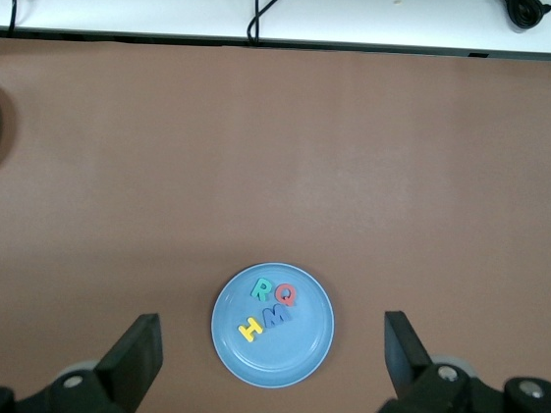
Question: the blue plate, width
Answer: ~19.7 centimetres

Question: Guess how far the blue plate is from the lens.
Answer: ~63.1 centimetres

